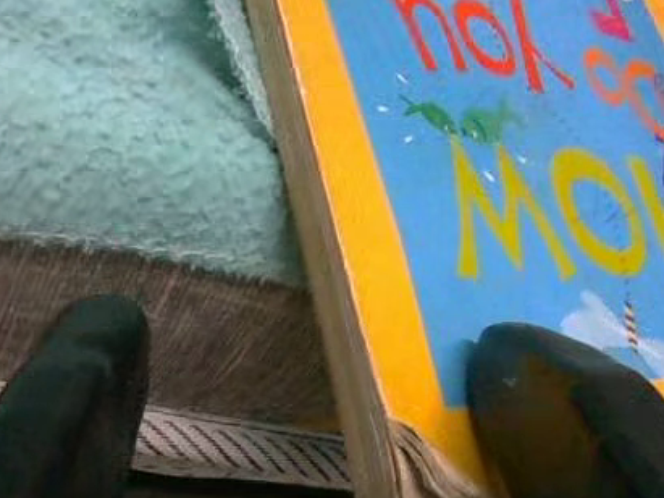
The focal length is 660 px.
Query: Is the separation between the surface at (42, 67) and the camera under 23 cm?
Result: yes
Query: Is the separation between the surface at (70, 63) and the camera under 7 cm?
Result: no
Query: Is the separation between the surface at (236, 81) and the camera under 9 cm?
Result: no
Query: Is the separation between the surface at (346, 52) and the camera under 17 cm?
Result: yes
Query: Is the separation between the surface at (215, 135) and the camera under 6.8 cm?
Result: no
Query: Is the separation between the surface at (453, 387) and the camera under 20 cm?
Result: yes
